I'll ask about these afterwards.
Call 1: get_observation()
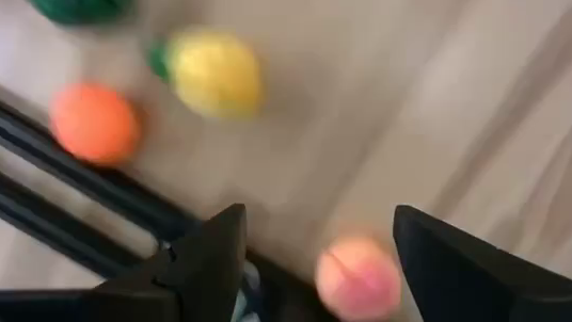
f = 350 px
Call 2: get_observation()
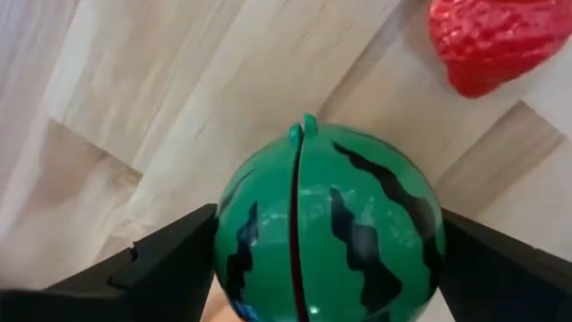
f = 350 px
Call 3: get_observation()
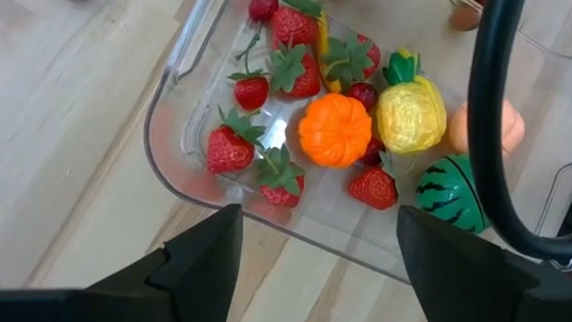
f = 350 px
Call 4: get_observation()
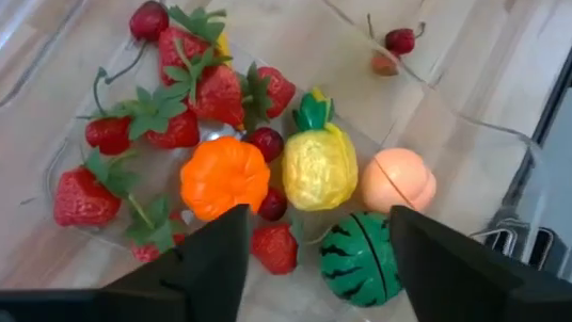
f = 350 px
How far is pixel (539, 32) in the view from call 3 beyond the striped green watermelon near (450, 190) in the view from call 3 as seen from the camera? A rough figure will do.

82 millimeters

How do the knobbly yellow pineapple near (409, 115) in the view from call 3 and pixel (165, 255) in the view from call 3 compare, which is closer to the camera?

pixel (165, 255) in the view from call 3

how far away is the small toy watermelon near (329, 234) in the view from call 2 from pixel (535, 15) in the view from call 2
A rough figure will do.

67 millimeters

